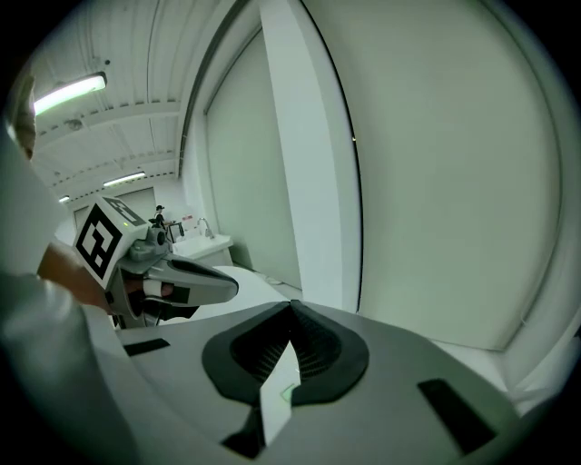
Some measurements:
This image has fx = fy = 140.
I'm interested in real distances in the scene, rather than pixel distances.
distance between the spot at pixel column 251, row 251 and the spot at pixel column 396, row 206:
43.3 inches.
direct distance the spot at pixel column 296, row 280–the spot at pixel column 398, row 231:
26.1 inches.
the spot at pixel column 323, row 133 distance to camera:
13.6 inches.
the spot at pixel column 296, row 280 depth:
34.6 inches.
